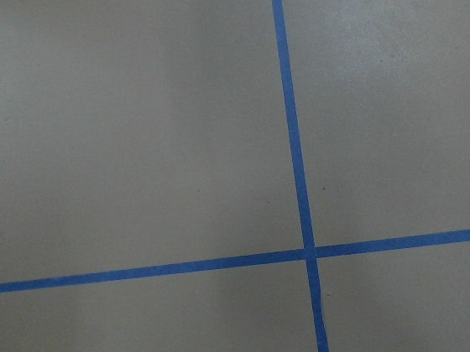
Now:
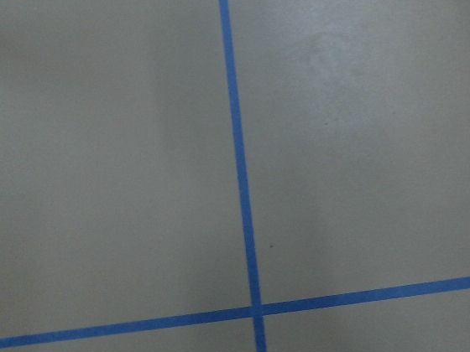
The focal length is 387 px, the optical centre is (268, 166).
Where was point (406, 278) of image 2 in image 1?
[467, 220]
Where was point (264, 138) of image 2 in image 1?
[315, 77]
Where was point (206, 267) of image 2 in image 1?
[256, 210]
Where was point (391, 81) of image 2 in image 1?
[453, 13]
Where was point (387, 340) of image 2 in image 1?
[445, 282]
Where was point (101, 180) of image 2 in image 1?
[146, 124]
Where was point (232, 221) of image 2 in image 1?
[283, 164]
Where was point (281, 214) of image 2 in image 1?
[334, 155]
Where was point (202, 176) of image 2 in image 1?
[250, 118]
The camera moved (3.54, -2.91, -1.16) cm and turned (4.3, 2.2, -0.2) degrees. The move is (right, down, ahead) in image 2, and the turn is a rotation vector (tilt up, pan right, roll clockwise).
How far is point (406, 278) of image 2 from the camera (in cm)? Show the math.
Match in image 1: (467, 220)
Lens distortion: small
Corrected for the turn = (467, 220) rotated by (-4.3, -2.2, 0.2) degrees = (451, 249)
Shift in x = 451 - 406 = 45 px
Pixels from centre = 451 - 268 = 183 px
Depth = (focal length · move right - pixels from centre · move ahead) / shift = (387 · 3.54 - 183 · (-1.16)) / 45 = (1369.98 - (-212.28)) / 45 = 1582.26 / 45 = 35.2 cm
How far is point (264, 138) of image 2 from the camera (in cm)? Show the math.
Match in image 1: (315, 77)
Lens distortion: small
Corrected for the turn = (315, 77) rotated by (-4.3, -2.2, 0.2) degrees = (300, 108)
Shift in x = 300 - 264 = 36 px
Pixels from centre = 300 - 268 = 32 px
Depth = (focal length · move right - pixels from centre · move ahead) / shift = (387 · 3.54 - 32 · (-1.16)) / 36 = (1369.98 - (-37.12)) / 36 = 1407.1 / 36 = 39.1 cm
